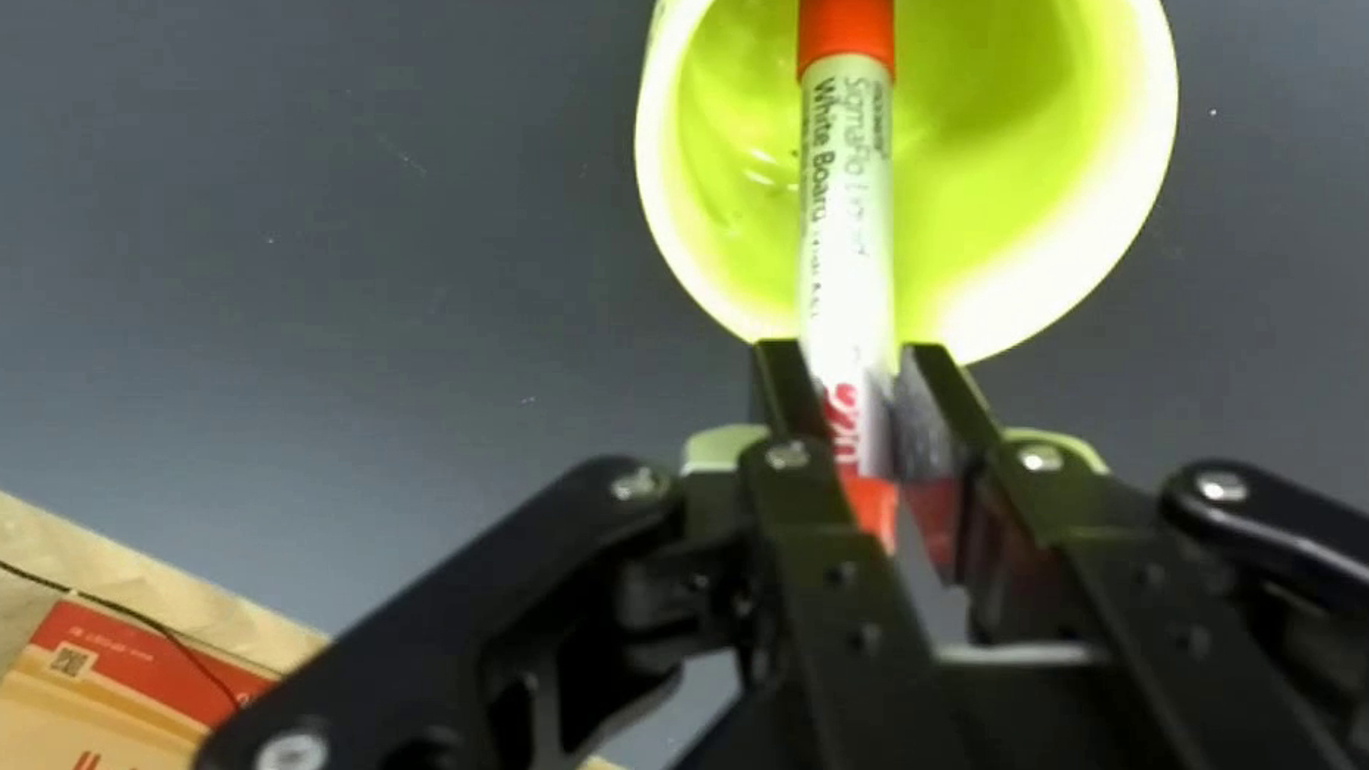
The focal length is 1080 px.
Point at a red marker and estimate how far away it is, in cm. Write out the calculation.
Position in the image: (848, 186)
Endpoints: (801, 192), (891, 191)
Size in pixels = √((891 - 801)² + (192 - 191)²) = 90 px
True size ≈ 1.5 cm
Distance = focal length · true size / size in pixels = 1080 · 1.5 / 90 = 18.0 cm
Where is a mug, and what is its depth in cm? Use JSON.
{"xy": [1138, 128], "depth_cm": 17.5}
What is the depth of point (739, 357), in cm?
30.3
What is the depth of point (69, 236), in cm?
29.0
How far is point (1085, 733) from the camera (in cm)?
8.7
